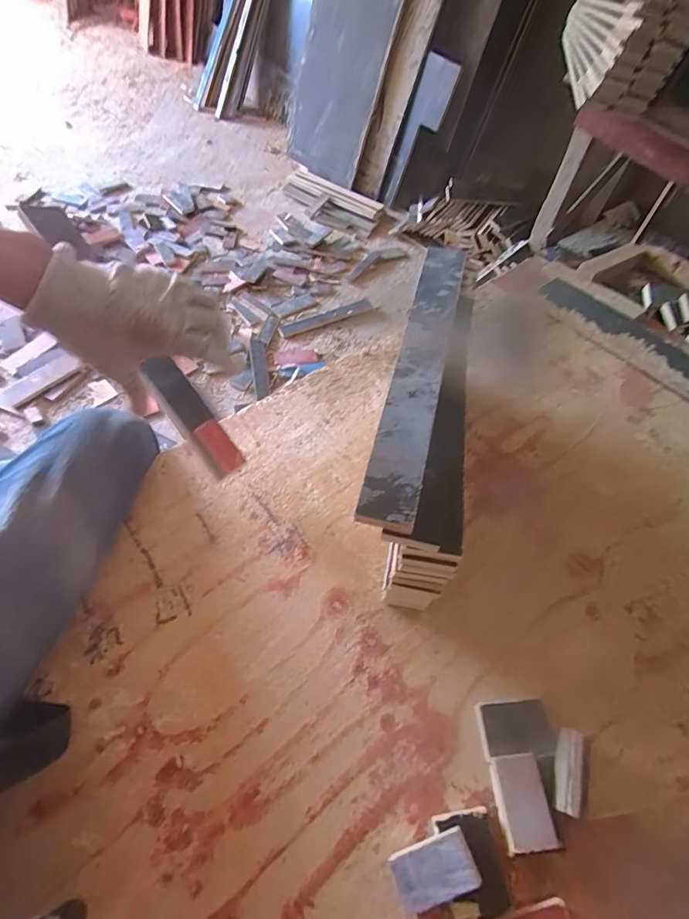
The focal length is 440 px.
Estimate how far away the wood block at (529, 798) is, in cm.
38.1
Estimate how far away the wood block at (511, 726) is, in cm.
41.0
